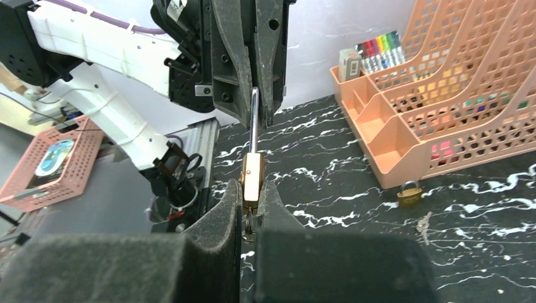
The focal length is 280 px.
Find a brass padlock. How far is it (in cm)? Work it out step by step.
Location: (410, 195)
Opposite edges: (397, 196), (422, 191)
Apparent span = √((422 − 397)² + (196 − 191)²) = 25 px
Real span ≈ 3.9 cm
Depth = focal length × real span ÷ apparent span = 280 × 3.9 ÷ 25 = 43.7 cm
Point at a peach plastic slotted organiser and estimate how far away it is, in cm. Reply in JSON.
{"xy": [28, 200], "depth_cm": 75.7}
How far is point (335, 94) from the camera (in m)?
0.695
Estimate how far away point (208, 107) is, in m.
0.354
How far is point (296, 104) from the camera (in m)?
0.767
